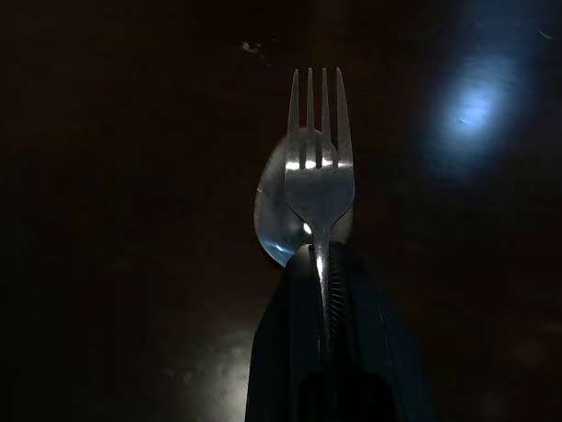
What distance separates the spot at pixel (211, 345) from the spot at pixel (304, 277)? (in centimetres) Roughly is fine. approximately 5 cm
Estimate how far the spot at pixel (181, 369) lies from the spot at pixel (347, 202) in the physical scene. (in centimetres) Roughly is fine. approximately 7 cm
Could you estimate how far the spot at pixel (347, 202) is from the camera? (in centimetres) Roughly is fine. approximately 11 cm
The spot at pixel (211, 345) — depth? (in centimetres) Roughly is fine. approximately 12 cm
